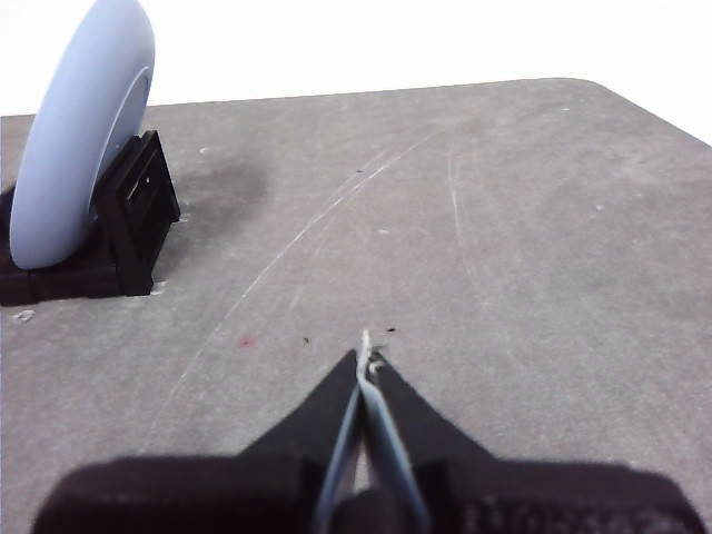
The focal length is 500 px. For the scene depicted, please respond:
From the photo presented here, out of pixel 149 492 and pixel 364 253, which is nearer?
pixel 149 492

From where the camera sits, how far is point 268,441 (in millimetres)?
83

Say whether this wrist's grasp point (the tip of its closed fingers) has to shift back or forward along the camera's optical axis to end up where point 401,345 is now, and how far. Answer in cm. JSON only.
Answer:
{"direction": "forward", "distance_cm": 16.6}

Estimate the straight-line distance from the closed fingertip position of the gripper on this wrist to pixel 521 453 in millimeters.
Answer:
142

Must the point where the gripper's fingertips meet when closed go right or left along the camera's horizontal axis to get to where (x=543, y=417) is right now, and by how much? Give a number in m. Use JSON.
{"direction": "right", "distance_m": 0.090}

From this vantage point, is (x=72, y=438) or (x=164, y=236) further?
(x=164, y=236)

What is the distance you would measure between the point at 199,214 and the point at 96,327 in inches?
5.99

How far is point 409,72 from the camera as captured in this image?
736 millimetres

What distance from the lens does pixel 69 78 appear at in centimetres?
25.0

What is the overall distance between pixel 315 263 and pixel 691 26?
662 millimetres

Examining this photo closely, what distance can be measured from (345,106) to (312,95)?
0.08 metres

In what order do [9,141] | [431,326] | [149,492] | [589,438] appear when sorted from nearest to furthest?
[149,492], [589,438], [431,326], [9,141]

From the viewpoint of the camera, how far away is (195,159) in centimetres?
54.8

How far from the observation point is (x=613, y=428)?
0.25 m

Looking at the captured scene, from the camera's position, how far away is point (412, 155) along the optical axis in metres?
0.54

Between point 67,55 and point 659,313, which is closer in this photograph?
point 67,55

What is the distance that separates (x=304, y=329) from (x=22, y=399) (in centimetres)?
15.7

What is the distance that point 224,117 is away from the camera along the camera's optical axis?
0.66m

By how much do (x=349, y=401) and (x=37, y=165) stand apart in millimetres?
239

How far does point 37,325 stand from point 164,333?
0.09 metres

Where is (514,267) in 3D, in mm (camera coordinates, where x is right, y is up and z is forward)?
(108, -2, 363)

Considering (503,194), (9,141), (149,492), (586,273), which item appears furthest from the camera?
(9,141)

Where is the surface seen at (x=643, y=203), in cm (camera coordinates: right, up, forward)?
(24.1, 5.4, 43.6)

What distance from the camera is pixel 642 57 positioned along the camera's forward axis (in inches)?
29.28

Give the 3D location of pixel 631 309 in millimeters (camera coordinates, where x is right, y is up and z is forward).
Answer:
(169, -28, 319)

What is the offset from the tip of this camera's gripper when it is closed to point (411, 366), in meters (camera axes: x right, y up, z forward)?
(0.026, -0.032, 0.151)

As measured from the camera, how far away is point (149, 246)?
14.71 inches
